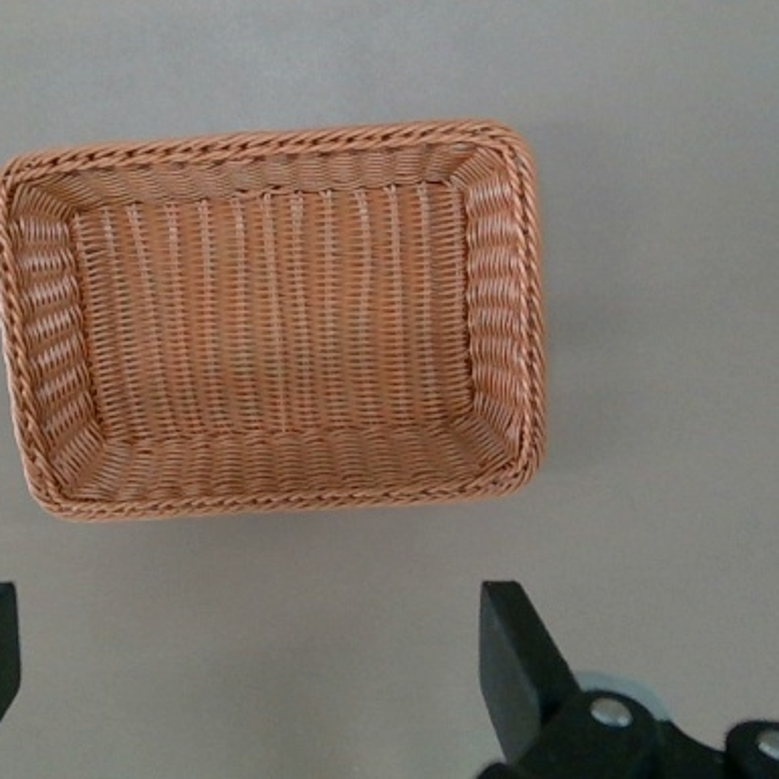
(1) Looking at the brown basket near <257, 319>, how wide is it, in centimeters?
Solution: 23.8 centimeters
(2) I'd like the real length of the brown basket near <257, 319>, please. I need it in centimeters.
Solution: 33.9 centimeters
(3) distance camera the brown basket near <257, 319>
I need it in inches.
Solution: 21.8 inches
